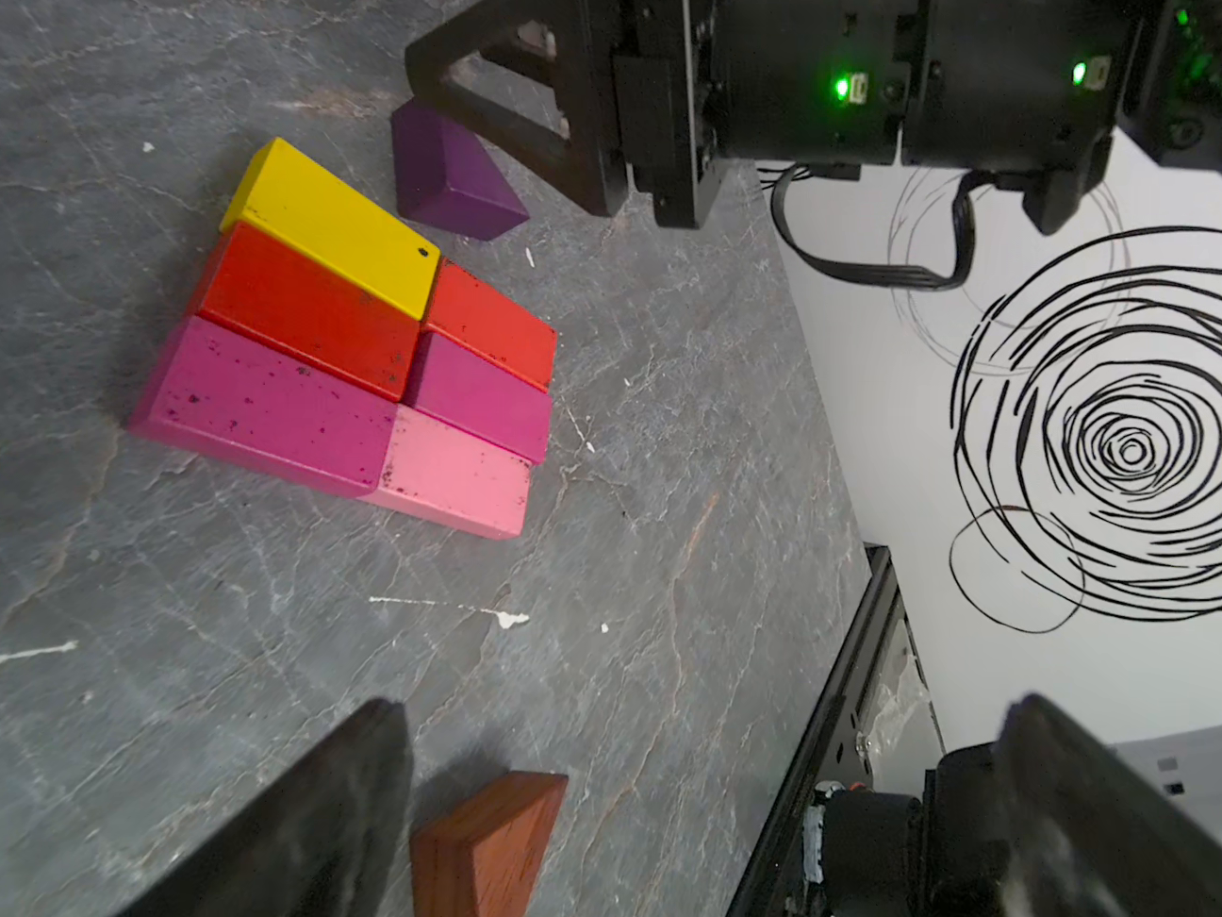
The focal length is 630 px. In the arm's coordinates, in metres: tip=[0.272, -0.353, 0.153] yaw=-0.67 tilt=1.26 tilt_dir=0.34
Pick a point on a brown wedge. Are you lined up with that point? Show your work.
Brown wedge: at (487, 849)
Where the gripper would land, going straight down: (218, 718)
Error right in the picture: about 0.069 m
Error up in the picture: about -0.032 m
Picture right, in the arm's axes = (cos(yaw), sin(yaw)) = (cos(-0.67), sin(-0.67)) = (0.784, -0.621)
Picture up, in the arm's axes = (-sin(yaw), cos(yaw)) = (0.621, 0.784)
Move = error right * picture right + error up * picture up = 0.069 * (0.784, -0.621) + (-0.032) * (0.621, 0.784) = (0.034, -0.068) m
New position = tip + move = (0.272, -0.353) + (0.034, -0.068) = (0.306, -0.421) m
Length of the move = sqrt(0.034^2 + (-0.068)^2) = 0.076 m
Lined up (within 0.02 m)? 0.076 >= 0.02, so no
